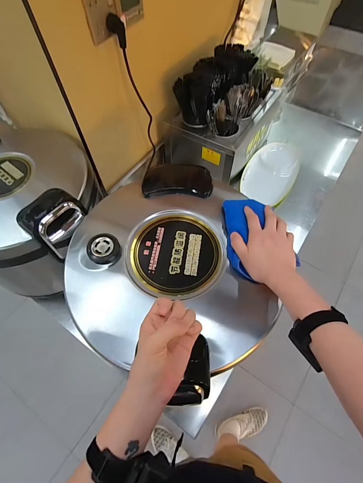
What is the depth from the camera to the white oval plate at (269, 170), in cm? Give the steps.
Edges: (284, 143), (261, 203)
Actual size parallel to the image plane ~ 25.9 cm
Size in pixels = sqrt((284 - 261)**2 + (203 - 143)**2) = 64 px
Focal length ~ 260 px
Distance = focal length * actual size / size in pixels = 260 * 25.9 / 64 = 105.2 cm
